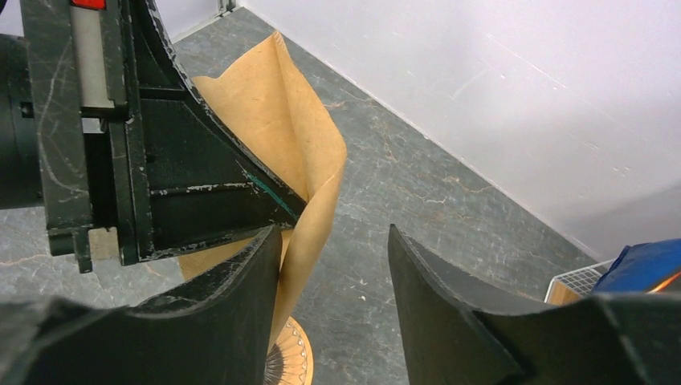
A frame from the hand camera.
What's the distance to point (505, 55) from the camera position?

52.7 cm

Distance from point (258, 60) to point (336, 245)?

44.6 cm

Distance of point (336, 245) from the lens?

56.8 cm

